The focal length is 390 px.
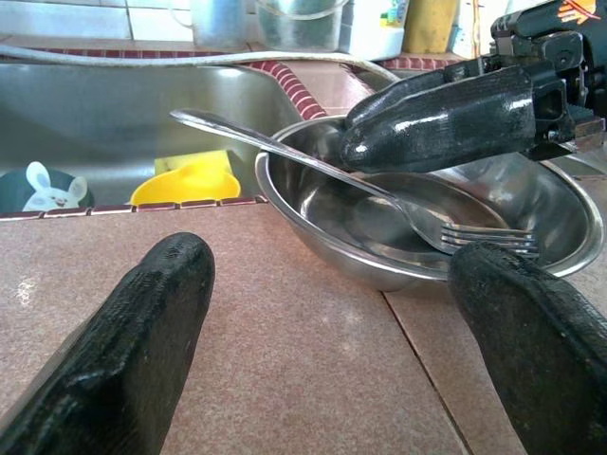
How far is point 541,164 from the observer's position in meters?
0.190

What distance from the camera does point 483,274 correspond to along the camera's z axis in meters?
0.086

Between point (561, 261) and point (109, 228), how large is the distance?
17.7cm

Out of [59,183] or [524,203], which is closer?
[524,203]

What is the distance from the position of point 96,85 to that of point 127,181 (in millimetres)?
114

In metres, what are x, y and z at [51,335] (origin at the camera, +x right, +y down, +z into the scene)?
(-0.080, 0.034, 0.119)

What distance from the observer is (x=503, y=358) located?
7.7 cm

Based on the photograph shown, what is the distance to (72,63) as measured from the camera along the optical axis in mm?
407

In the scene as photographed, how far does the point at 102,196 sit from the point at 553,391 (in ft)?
1.589

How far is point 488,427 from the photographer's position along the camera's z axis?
0.346 ft

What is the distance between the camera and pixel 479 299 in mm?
86

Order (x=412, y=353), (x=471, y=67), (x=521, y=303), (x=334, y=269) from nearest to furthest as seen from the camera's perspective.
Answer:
(x=521, y=303), (x=412, y=353), (x=334, y=269), (x=471, y=67)

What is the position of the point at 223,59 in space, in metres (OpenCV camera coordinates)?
(-0.095, -0.190, 0.434)

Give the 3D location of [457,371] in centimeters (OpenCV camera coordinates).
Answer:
(4.7, 4.5, 12.0)

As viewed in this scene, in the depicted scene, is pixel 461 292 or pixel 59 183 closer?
pixel 461 292

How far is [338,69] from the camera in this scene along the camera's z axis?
1.418ft

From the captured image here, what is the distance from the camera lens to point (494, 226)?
191mm

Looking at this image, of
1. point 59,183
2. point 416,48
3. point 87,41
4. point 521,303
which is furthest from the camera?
point 416,48

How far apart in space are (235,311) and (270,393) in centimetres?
3.3

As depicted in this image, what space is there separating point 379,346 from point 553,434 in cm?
6.4

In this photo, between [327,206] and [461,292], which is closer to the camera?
[461,292]

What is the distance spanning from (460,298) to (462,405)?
1.51 inches

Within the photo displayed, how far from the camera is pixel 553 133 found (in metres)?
0.131
